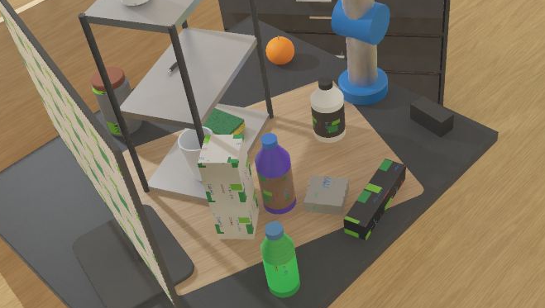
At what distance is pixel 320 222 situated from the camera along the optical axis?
50.46 inches

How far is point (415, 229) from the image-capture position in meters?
2.388

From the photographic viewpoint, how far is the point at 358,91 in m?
1.496

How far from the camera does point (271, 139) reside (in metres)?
1.214

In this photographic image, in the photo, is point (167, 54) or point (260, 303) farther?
point (167, 54)

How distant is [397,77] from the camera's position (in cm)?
251.8

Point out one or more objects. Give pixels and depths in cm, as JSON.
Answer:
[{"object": "monitor", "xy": [114, 185], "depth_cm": 92.2}, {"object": "bottle", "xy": [279, 261], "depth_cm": 109.9}, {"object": "box", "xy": [327, 195], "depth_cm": 129.3}]

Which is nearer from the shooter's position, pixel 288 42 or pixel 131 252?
pixel 131 252

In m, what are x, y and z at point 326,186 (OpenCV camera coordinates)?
(0.105, 0.063, 1.310)

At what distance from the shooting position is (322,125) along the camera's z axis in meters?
1.408

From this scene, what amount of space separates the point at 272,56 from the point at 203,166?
1.831 feet

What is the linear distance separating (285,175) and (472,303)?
3.865ft

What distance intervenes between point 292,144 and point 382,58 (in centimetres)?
113.9

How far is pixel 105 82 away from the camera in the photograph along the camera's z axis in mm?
1199

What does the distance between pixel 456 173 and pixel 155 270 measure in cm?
65.4

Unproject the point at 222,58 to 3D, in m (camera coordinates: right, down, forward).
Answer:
(-0.098, -0.190, 1.331)

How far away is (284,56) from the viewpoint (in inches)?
63.88
